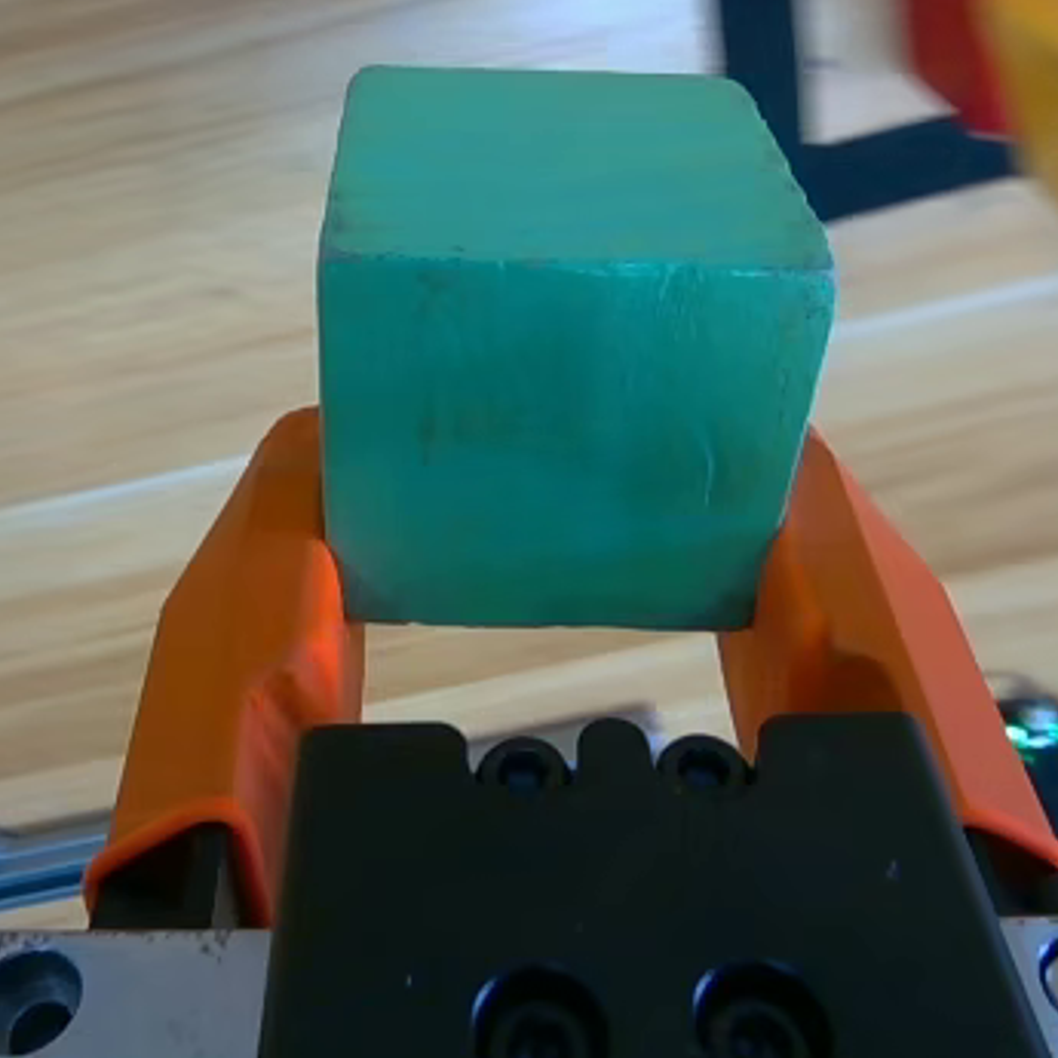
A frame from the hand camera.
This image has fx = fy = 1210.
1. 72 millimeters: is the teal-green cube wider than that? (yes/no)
no
